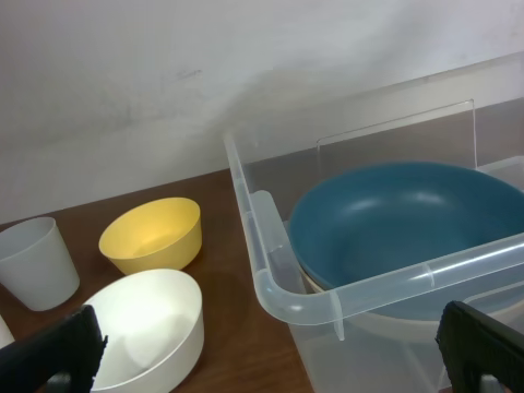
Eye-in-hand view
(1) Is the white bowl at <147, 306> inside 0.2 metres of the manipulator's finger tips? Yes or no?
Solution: no
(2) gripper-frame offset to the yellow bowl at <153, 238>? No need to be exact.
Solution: 15 centimetres left; 17 centimetres down; 31 centimetres forward
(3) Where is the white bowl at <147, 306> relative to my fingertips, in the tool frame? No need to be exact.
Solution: 12 centimetres left; 17 centimetres down; 19 centimetres forward
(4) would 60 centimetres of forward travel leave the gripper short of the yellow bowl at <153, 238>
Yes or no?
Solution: no
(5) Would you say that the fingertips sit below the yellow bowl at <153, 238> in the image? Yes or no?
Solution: yes
